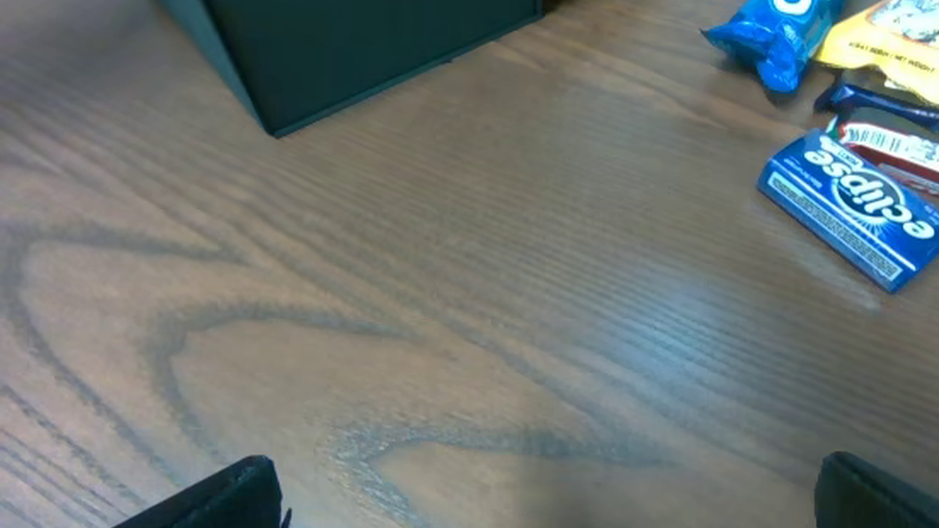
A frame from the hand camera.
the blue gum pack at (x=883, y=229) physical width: 1.5 inches.
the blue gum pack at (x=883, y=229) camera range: 8.9 inches.
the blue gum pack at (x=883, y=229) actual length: 3.0 inches.
